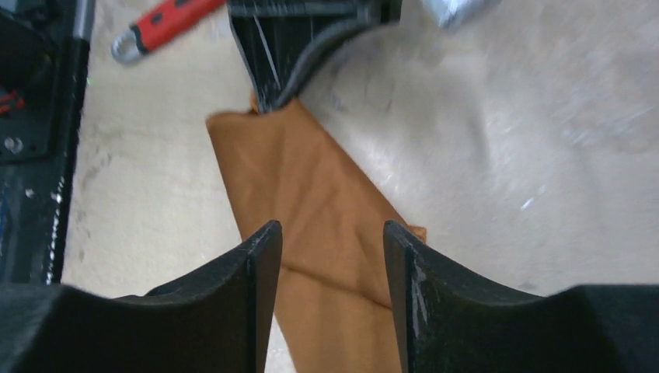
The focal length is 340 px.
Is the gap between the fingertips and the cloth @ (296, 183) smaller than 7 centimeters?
No.
